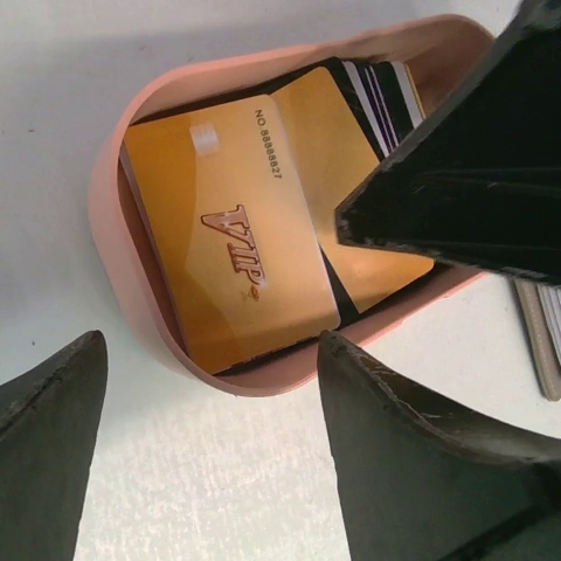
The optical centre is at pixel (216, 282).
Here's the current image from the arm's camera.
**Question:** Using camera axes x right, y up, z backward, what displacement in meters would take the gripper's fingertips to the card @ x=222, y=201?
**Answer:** (0.004, 0.045, -0.020)

